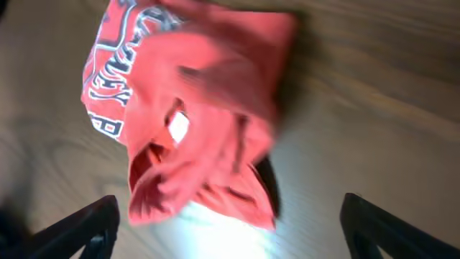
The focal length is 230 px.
With 20 cm more along my pointing direction, would I still be short of the red cloth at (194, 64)? True or false? False.
With a tolerance of 2 cm, is the gripper pointed at the red cloth? True or false? False.
